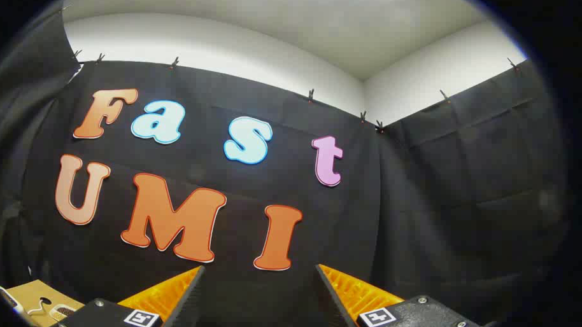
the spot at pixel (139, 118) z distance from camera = 27.8 in
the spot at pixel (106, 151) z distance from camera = 23.4 in
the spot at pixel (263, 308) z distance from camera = 23.9 in
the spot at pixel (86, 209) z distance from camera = 18.7 in
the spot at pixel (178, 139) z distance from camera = 29.3 in
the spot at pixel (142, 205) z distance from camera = 23.1 in
